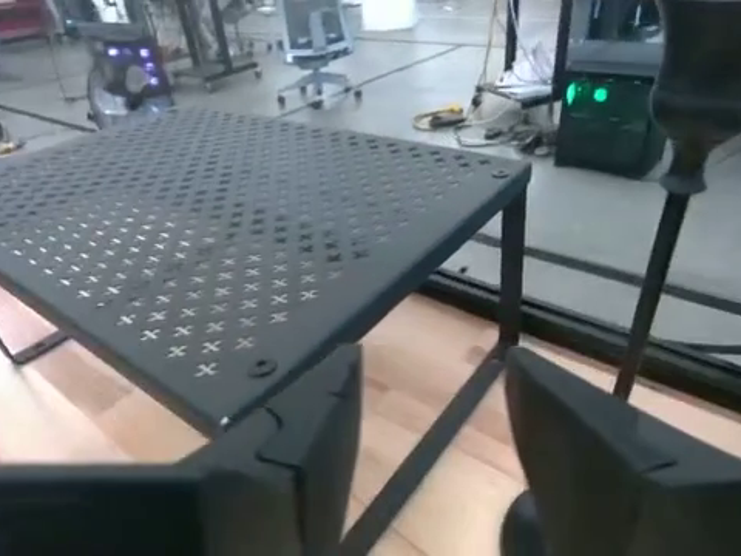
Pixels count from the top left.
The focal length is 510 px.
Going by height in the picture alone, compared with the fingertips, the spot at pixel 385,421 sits lower.
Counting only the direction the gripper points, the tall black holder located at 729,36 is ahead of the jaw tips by 1.8 cm.
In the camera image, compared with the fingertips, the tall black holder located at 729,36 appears higher.
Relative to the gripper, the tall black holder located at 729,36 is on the right.
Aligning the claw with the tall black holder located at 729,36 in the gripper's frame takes 6.0 cm right and 6.7 cm up.
